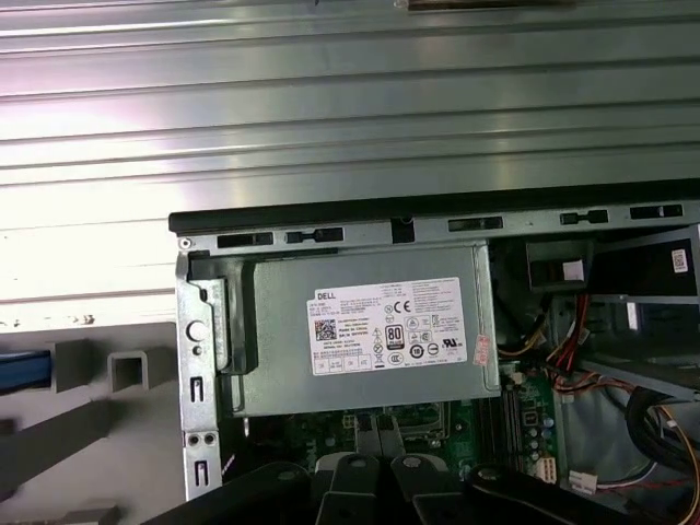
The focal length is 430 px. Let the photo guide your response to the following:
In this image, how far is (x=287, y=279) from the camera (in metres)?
0.215

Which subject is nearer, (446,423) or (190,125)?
(446,423)

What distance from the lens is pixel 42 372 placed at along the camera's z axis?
1.028ft

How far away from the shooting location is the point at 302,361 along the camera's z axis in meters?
0.213

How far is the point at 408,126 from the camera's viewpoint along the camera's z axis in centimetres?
38.6

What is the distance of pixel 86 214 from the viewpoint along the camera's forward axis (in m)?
0.375

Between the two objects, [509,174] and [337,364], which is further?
[509,174]

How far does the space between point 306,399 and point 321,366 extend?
1.8 centimetres

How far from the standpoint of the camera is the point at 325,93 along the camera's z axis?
0.386 m

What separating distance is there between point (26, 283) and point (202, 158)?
0.187m

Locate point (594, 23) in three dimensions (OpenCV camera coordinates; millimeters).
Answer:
(226, -226, 395)

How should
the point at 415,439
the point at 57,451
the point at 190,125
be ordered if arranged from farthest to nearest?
1. the point at 190,125
2. the point at 415,439
3. the point at 57,451

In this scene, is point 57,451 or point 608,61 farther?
point 608,61

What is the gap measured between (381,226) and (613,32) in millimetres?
355

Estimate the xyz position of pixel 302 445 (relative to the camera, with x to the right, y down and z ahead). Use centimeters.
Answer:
(-3.8, 14.3, 34.6)

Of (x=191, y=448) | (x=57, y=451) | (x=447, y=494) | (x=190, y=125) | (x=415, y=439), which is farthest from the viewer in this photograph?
(x=190, y=125)

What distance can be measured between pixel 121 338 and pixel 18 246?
0.124m

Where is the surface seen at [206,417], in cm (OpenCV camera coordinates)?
(-6.6, 6.8, 19.6)

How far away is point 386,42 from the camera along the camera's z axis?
390mm

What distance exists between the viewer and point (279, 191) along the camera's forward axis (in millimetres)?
380

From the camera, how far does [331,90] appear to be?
1.267 feet

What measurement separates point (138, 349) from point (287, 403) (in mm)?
210

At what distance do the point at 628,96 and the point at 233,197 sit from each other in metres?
0.370
